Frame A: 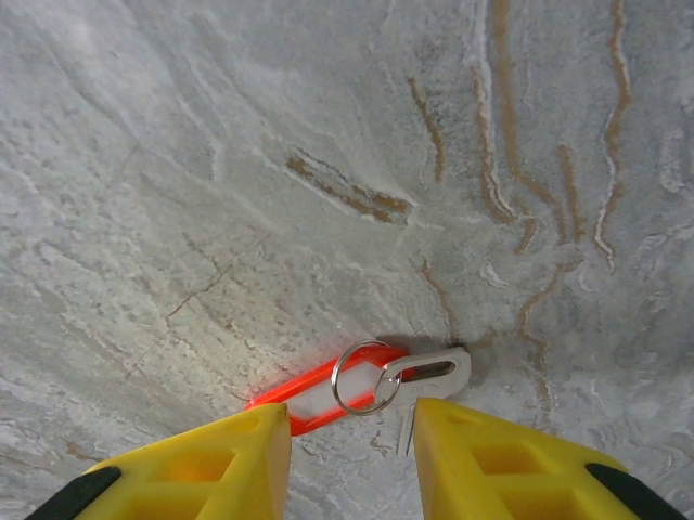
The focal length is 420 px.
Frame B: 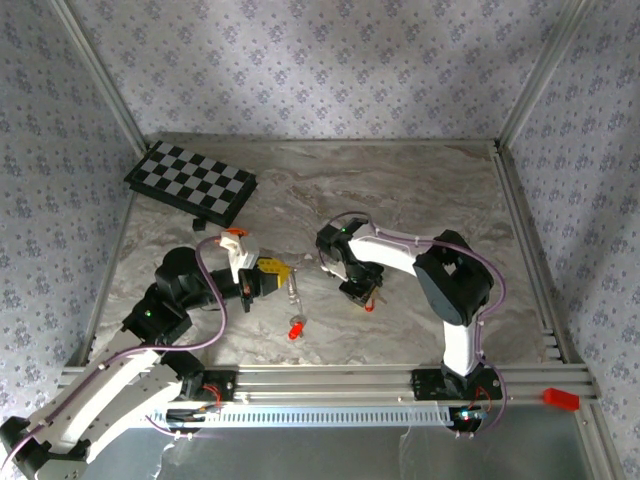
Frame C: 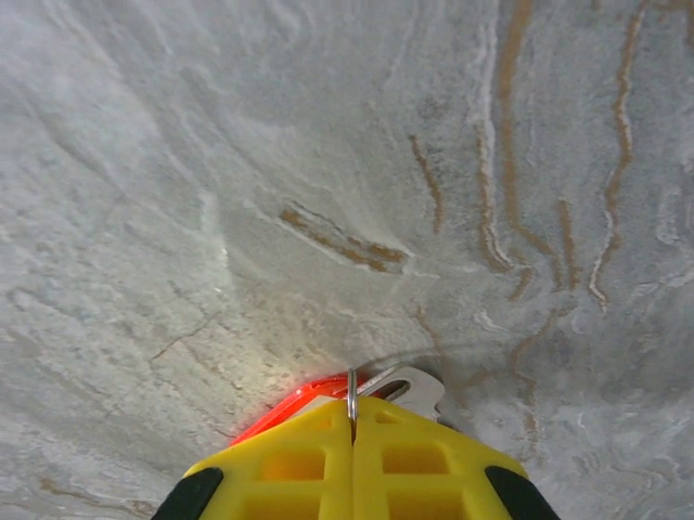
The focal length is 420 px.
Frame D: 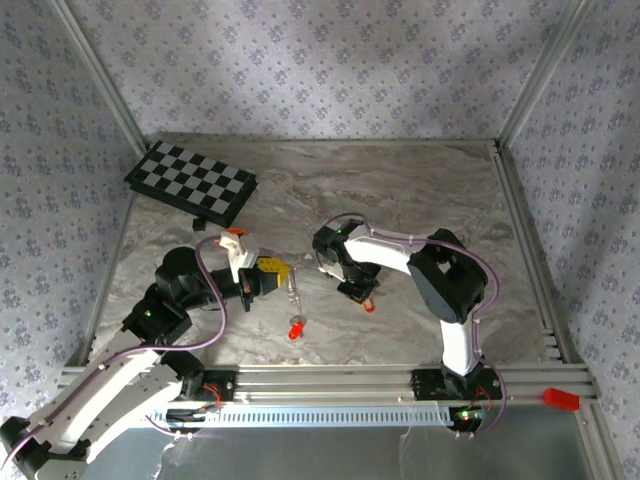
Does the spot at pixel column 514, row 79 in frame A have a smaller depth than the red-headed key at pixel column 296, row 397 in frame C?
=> Yes
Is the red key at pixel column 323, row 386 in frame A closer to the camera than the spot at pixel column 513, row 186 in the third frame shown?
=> No
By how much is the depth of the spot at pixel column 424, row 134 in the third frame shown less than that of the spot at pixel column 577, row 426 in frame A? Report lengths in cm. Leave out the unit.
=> 7.1
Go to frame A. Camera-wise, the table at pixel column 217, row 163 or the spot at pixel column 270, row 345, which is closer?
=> table at pixel column 217, row 163
